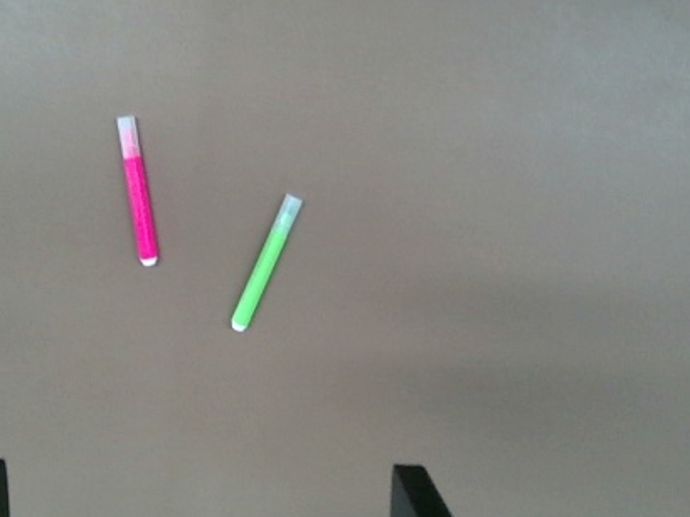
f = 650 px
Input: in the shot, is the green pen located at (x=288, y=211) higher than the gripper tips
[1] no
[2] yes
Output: [2] yes
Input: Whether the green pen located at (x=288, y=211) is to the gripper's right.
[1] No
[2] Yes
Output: [2] Yes
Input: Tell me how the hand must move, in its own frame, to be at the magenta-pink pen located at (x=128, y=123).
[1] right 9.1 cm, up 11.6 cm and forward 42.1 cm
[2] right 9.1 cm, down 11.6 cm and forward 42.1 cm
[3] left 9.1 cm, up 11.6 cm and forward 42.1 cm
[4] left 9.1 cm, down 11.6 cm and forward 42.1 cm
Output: [3] left 9.1 cm, up 11.6 cm and forward 42.1 cm
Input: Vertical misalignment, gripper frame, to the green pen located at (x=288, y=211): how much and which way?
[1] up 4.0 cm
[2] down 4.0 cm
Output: [1] up 4.0 cm
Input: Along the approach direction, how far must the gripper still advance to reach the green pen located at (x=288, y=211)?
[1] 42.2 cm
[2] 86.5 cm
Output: [1] 42.2 cm
